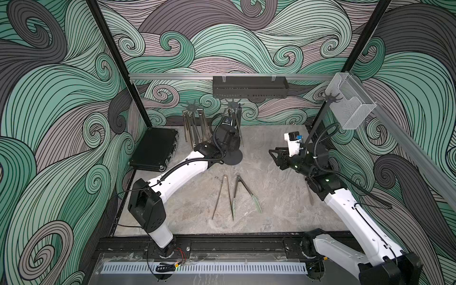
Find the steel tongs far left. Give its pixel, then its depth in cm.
(187, 114), 73.2 cm
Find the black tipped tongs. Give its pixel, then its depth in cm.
(239, 110), 78.2 cm
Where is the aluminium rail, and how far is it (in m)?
(133, 77), 0.965 m
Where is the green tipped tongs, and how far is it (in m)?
(238, 178), 0.964 m
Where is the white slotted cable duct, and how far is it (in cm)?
(146, 267), 71.0 cm
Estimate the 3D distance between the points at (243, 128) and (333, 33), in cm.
69.5
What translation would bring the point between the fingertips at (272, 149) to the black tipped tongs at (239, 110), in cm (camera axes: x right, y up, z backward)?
-14.0, 17.7, -3.6
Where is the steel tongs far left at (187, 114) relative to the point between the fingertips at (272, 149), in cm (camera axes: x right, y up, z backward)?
-36.3, 15.0, 1.5
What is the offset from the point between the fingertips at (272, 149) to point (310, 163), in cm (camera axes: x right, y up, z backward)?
7.8, -3.6, 17.8
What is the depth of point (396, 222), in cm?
68.6
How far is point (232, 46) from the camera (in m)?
0.866
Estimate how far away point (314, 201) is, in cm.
88.9
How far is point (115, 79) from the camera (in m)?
0.893
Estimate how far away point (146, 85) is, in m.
1.034
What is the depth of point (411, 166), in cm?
63.2
